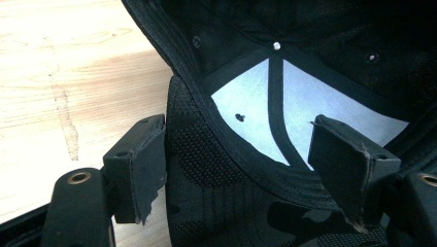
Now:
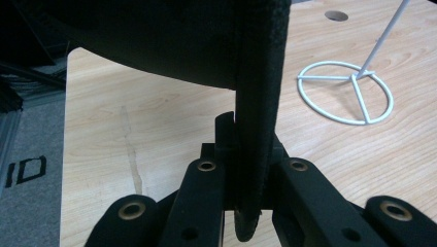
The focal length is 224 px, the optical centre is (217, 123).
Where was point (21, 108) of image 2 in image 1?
out of view
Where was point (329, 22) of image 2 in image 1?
out of view
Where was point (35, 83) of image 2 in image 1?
out of view
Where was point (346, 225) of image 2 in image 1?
on the gripper
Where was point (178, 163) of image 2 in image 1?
[133, 110]
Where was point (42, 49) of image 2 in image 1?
out of view
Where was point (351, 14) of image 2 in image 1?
out of view
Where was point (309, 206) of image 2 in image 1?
on the gripper
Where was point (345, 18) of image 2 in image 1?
out of view
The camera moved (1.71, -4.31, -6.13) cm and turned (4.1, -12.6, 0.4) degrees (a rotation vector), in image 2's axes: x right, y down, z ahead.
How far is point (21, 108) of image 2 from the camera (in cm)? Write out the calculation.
Same point in image 1: out of view, so can't triangulate
Depth: about 107.0 cm
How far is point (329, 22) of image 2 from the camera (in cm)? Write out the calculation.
Same point in image 1: out of view, so can't triangulate
Depth: about 46.5 cm
